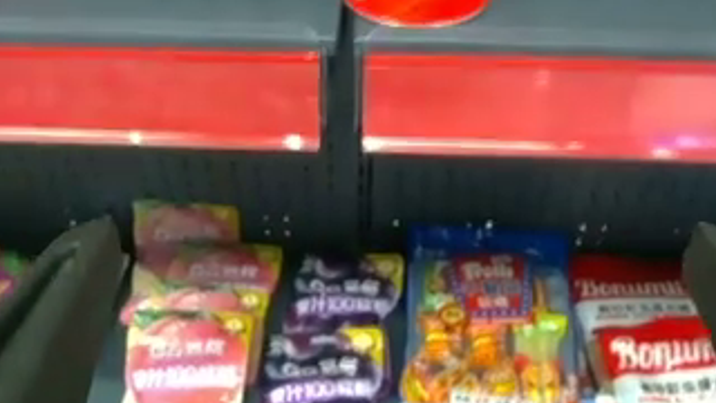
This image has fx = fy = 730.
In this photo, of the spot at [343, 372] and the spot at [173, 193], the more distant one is the spot at [173, 193].
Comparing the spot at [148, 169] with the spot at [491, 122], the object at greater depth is the spot at [148, 169].
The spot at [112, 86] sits 302 millimeters from the camera.
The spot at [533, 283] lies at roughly 682 millimeters from the camera.
